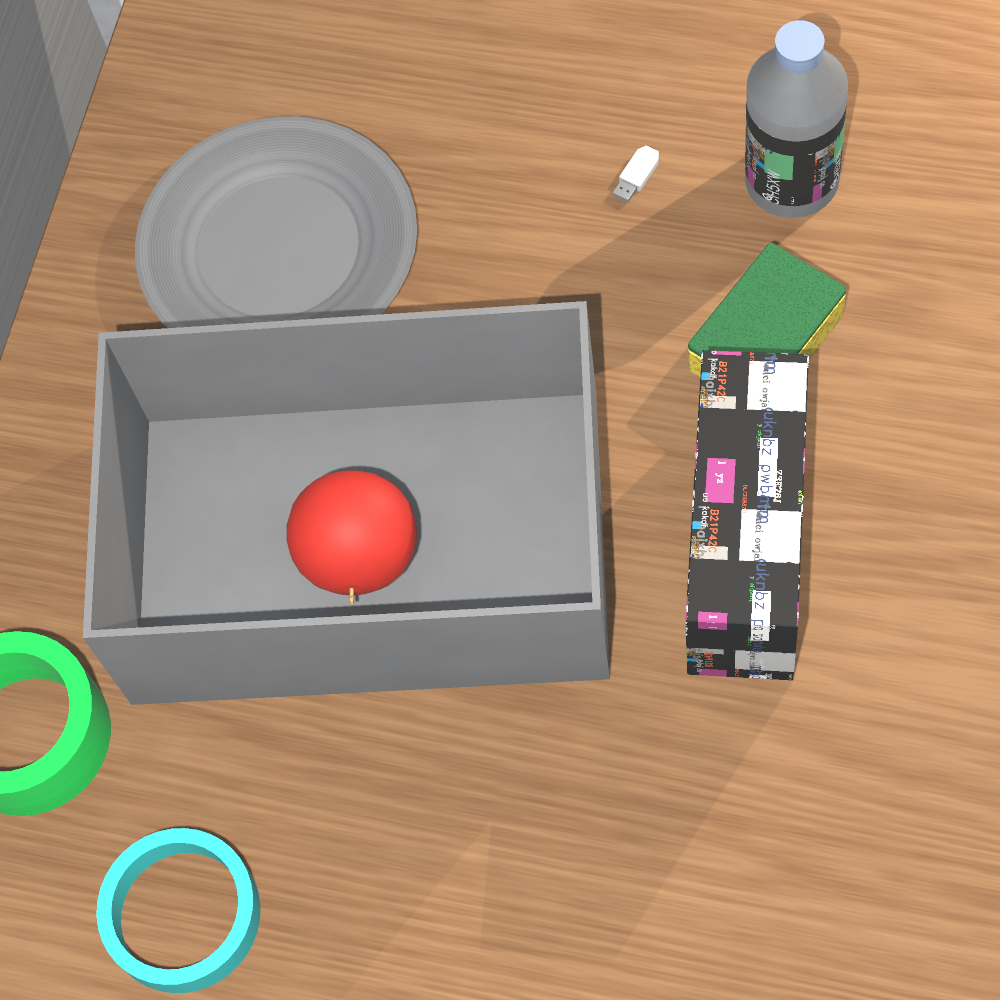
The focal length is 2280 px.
What's the depth of the plug at pixel (636, 173) in this frame? Answer: 154 cm.
Is the sponge at pixel (772, 310) at less than 300 cm from the camera? True or false? Answer: True.
Please estimate how far the bottle at pixel (795, 123) lies from the plug at pixel (636, 173). Answer: 15 cm.
Depth to the bottle at pixel (795, 123), please. Answer: 142 cm.
What's the depth of the spot at pixel (498, 140) in this frame? Answer: 157 cm.
Give me the range from the camera to the spot at pixel (248, 201). Answer: 156 cm.
Find the distance between the spot at pixel (945, 393) and the camera. Answer: 146 cm.
What is the distance between the camera and the spot at pixel (287, 120)? Answer: 157 cm.
